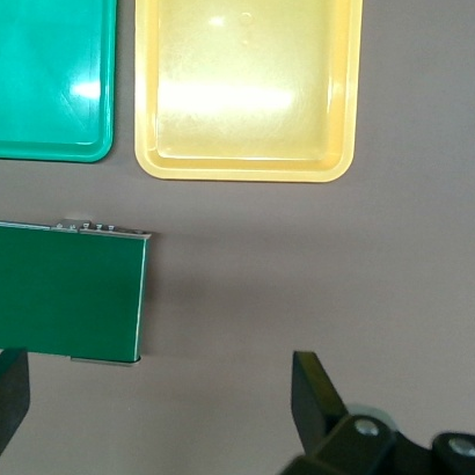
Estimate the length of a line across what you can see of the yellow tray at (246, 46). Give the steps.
Real span ≈ 26.8 cm
Edges: (136, 49), (359, 51)
Span in the image = √((359 − 136)² + (51 − 49)²) = 223 px
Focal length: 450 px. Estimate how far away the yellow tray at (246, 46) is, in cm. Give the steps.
Distance = focal length × real span / span in the image = 450 × 26.8 / 223 = 54.1 cm
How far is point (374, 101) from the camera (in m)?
0.562
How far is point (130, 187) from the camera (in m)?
0.579
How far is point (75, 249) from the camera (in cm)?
51.6
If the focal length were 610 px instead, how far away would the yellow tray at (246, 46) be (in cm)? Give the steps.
Distance = focal length × real span / span in the image = 610 × 26.8 / 223 = 73.3 cm
